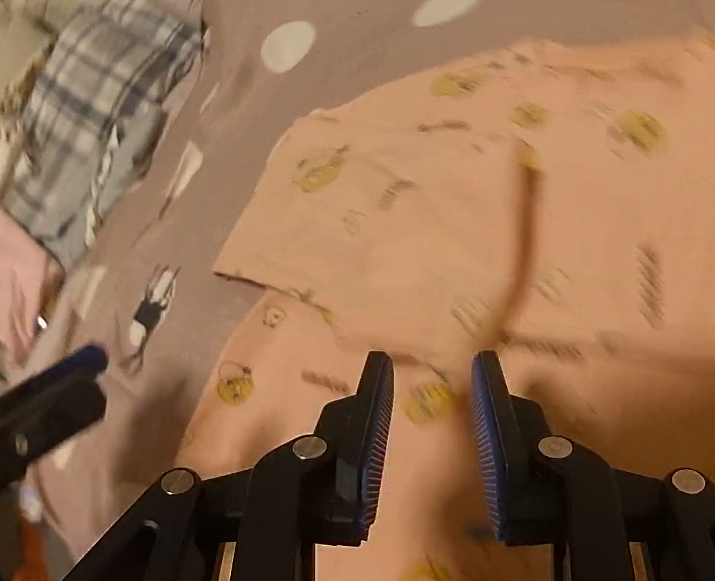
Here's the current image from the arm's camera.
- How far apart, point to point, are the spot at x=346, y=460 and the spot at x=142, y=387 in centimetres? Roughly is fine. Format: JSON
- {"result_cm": 27}
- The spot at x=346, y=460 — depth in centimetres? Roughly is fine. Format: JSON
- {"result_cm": 8}
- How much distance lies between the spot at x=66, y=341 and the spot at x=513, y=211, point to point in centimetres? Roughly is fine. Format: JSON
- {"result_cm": 50}
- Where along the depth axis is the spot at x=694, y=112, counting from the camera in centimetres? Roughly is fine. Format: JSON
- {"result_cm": 14}
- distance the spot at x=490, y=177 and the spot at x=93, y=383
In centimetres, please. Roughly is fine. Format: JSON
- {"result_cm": 24}
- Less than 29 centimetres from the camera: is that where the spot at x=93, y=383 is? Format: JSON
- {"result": true}
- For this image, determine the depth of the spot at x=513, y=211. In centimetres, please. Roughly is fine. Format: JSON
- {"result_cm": 18}
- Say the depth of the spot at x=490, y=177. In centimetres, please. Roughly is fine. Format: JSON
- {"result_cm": 20}
